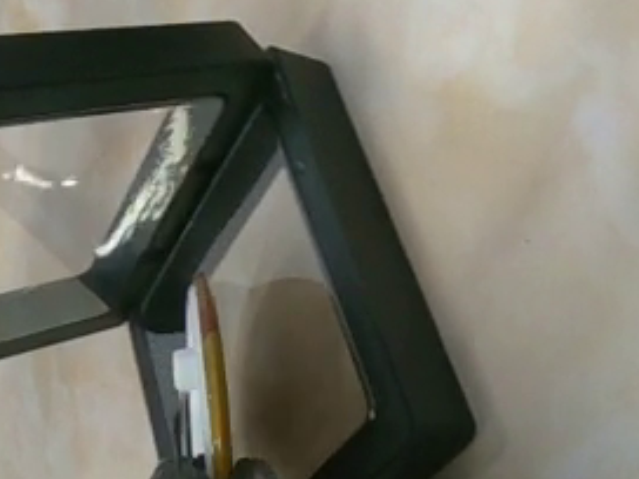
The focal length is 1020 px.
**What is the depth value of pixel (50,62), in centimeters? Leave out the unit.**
13.2

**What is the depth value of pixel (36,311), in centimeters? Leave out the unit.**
18.3

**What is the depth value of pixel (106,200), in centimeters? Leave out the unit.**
16.9

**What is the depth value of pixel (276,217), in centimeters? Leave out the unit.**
17.0

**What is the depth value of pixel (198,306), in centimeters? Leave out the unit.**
15.5

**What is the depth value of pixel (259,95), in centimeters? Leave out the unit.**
15.7

